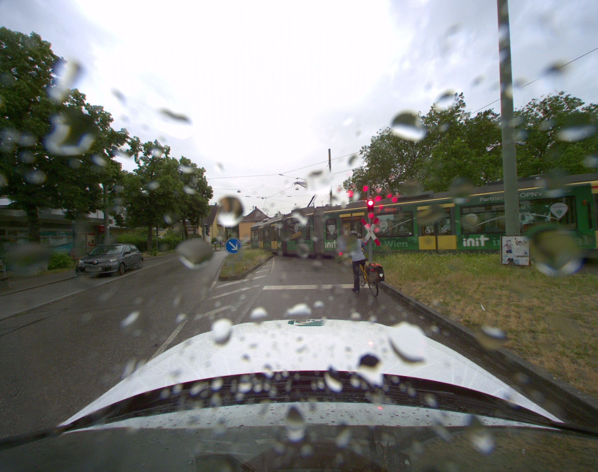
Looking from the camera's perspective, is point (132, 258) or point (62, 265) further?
point (62, 265)

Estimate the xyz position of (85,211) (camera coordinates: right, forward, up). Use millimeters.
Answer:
(-15380, 15819, 1614)

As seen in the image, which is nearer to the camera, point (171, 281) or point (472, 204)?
point (171, 281)

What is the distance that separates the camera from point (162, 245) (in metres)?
31.9

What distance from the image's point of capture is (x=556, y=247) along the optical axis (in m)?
8.36

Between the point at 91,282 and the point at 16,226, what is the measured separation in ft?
46.6

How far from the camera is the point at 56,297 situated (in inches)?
275

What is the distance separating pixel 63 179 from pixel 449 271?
20.5 metres

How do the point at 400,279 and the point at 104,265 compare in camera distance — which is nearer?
the point at 400,279

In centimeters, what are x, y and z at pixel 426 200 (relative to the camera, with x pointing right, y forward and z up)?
(602, 1090, 166)

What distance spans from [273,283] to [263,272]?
65 cm

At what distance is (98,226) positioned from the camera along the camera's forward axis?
23018 millimetres

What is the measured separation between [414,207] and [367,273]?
704cm

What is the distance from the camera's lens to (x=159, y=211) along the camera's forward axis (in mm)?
21588

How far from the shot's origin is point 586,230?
315 inches

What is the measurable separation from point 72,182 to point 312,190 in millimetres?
15094

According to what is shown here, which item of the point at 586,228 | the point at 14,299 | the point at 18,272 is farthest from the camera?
the point at 18,272

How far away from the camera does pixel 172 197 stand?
70.6 ft

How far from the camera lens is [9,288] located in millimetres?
8136

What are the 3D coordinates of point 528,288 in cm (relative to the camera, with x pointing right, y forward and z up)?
(514, 510, -122)

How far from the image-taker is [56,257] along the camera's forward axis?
13018 mm

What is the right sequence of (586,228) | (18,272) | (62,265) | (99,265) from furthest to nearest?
(62,265), (18,272), (99,265), (586,228)

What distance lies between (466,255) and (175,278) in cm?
1183
